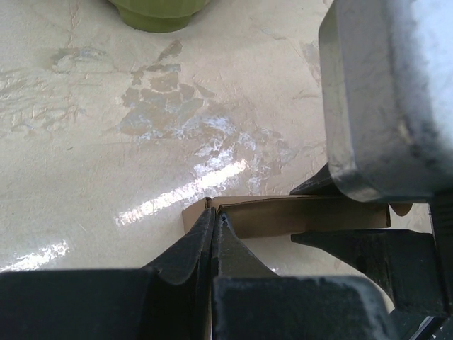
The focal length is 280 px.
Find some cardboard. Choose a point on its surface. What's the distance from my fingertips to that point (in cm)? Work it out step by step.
Where the fingertips would meet: at (215, 217), depth ≈ 14.8 cm
Cardboard: at (257, 216), depth ≈ 15.8 cm
Forward = object depth - fingertip depth = 15.8 - 14.8 = 1.0 cm
Right of the fingertips ≈ 2.3 cm
Down from the fingertips ≈ 0.1 cm
Distance = sqrt(forward^2 + right^2 + down^2) = sqrt(1.0^2 + 2.3^2 + 0.1^2) = 2.5 cm
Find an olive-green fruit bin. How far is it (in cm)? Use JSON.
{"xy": [150, 15], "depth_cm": 24.4}
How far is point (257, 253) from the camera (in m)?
0.242
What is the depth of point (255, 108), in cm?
28.5
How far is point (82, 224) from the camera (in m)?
0.206
